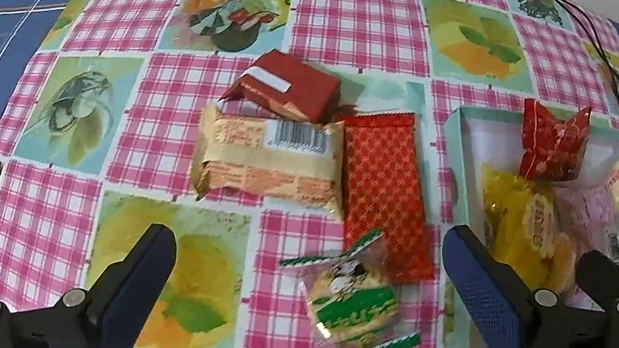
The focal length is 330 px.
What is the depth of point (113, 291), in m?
0.068
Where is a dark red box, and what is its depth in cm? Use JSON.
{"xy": [287, 88], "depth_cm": 23.1}
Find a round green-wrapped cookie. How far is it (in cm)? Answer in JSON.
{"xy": [352, 304], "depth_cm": 16.6}
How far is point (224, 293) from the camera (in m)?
0.187
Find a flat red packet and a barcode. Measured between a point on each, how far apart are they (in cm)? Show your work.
Flat red packet: pixel (385, 185), depth ~ 21.5 cm
Barcode: pixel (300, 136), depth ~ 20.1 cm
Offset in the image plane ~ 6.4 cm
Depth offset = 21.5 - 20.1 = 1.4 cm
Straight-line distance = sqrt(offset in the image plane**2 + depth offset**2) = sqrt(6.4**2 + 1.4**2) = 6.6 cm
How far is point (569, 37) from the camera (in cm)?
31.7
